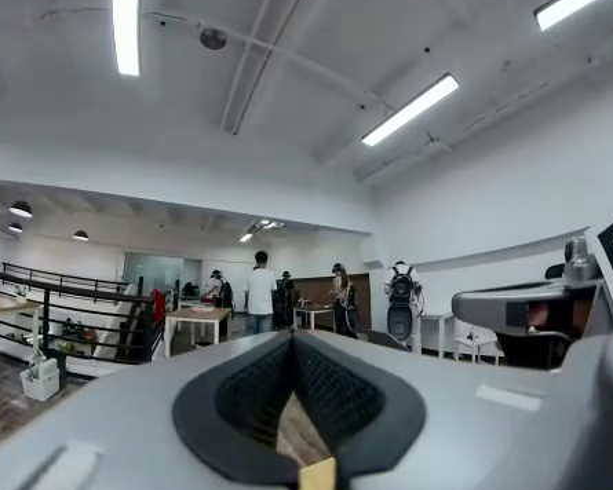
Estimate depth: the point at x=354, y=183.
roughly 13.2 feet

The point at x=328, y=119 is how far from the camera?
roughly 9.2 feet

what is distance of the point at x=437, y=218 to the camera
roughly 10.2 feet

